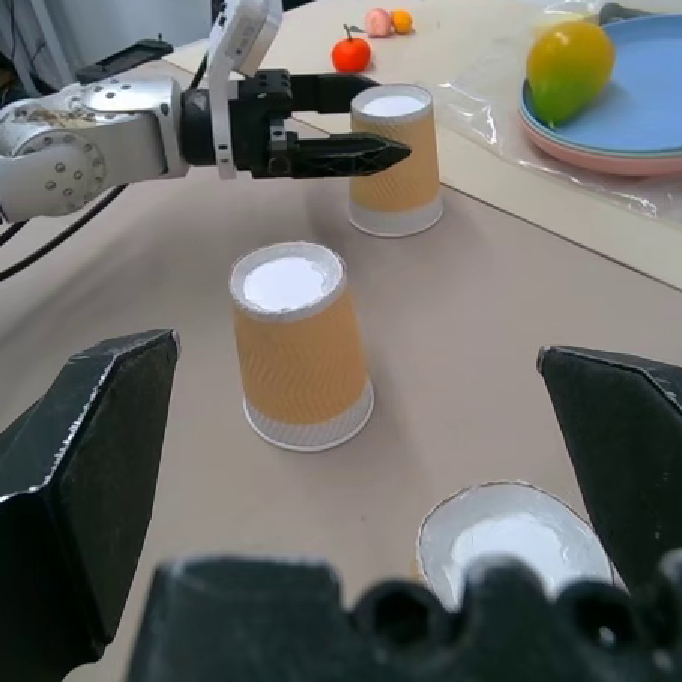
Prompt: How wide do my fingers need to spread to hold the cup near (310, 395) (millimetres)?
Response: Probably around 58 millimetres.

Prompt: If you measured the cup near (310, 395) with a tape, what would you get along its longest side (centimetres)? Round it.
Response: 10 centimetres or so.

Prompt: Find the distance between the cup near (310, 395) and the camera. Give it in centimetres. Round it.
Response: I'd estimate 27 centimetres.

